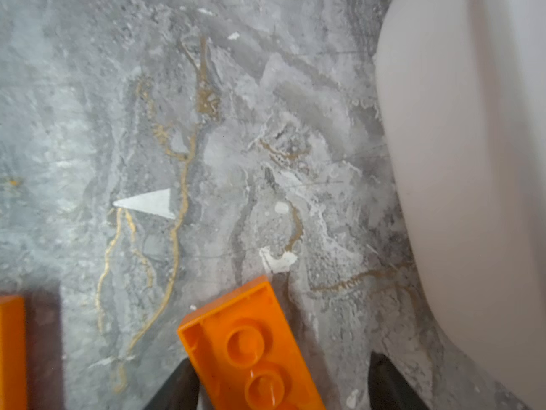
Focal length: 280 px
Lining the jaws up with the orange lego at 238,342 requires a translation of 12mm left and 11mm up.
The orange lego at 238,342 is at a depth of 92mm.
